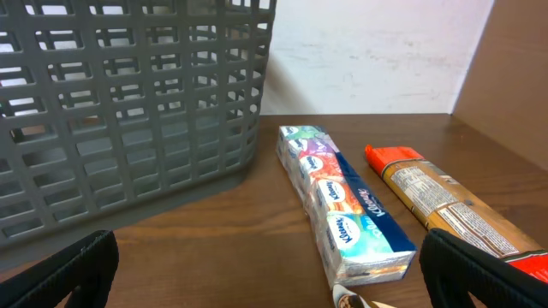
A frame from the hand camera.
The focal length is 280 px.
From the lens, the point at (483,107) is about 594 mm away.
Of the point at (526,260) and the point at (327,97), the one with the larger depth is the point at (327,97).
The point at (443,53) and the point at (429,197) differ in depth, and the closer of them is the point at (429,197).
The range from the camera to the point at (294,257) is 298 mm.
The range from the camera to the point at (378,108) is 659 mm.
